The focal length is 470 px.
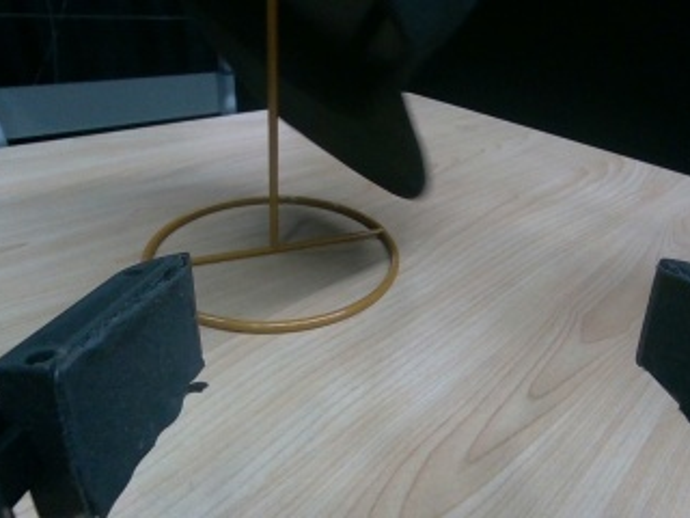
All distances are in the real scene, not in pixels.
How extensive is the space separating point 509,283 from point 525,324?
41 millimetres

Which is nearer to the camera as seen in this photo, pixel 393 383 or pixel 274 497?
pixel 274 497

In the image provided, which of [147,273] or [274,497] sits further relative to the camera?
[274,497]

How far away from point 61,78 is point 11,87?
248mm

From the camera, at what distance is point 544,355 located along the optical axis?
236 millimetres

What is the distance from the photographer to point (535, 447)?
188 millimetres

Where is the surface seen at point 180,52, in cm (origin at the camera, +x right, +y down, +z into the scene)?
(-65.4, -82.1, 190.6)

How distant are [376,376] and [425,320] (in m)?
0.053

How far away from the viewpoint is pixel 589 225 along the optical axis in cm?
36.9

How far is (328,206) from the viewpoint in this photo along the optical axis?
0.367m

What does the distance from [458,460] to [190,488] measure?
0.330ft

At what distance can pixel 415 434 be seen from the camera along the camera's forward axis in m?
0.192

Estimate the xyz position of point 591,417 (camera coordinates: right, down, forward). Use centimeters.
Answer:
(11.1, 7.1, 20.2)

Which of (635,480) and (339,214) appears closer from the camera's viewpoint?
(635,480)

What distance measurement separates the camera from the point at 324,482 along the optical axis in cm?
17.3

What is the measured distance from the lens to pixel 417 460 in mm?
182

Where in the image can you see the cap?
(371,119)

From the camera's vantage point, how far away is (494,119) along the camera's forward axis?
0.644m
